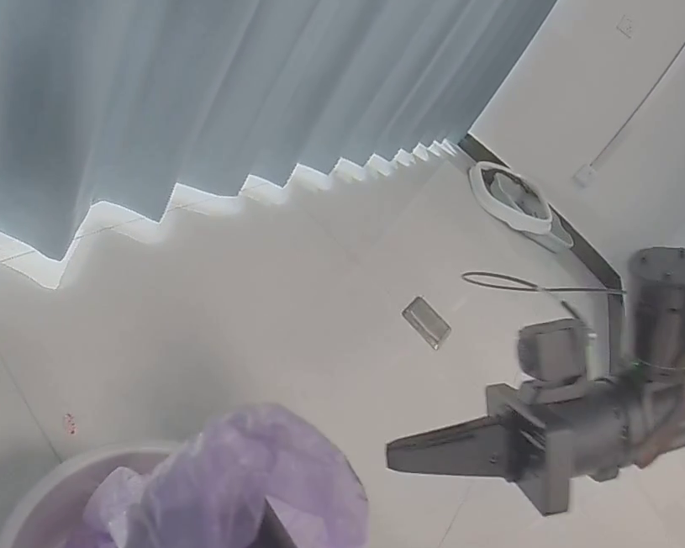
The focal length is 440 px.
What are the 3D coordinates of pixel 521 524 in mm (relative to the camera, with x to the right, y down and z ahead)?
(379, 484, 814)

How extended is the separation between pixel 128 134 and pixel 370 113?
2.323ft

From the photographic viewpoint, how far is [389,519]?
0.665 meters

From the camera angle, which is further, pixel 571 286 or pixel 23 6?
pixel 571 286

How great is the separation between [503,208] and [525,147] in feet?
1.624

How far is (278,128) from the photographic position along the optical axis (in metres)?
0.876

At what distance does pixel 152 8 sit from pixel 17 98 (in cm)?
20.3

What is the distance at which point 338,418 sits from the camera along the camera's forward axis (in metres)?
0.739

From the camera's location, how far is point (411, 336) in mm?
999

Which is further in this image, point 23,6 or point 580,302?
point 580,302

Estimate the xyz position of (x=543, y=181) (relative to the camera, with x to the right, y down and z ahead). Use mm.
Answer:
(979, -420, 2090)

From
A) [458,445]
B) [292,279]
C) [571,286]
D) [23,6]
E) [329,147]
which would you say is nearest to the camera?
[458,445]

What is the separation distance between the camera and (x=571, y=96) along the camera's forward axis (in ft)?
6.190

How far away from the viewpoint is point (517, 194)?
1971 mm

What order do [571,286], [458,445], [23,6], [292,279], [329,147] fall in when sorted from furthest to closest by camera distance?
[571,286] → [329,147] → [292,279] → [23,6] → [458,445]

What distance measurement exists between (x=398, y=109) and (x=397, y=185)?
0.301 m

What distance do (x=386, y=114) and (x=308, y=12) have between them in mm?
582

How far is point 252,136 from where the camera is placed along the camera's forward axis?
0.813m

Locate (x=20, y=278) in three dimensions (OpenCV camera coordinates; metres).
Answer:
(-0.484, 0.012, 0.540)

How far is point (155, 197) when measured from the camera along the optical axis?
70.9 cm

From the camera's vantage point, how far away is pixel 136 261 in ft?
2.294

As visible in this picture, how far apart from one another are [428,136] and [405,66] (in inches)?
24.97

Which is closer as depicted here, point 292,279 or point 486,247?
point 292,279
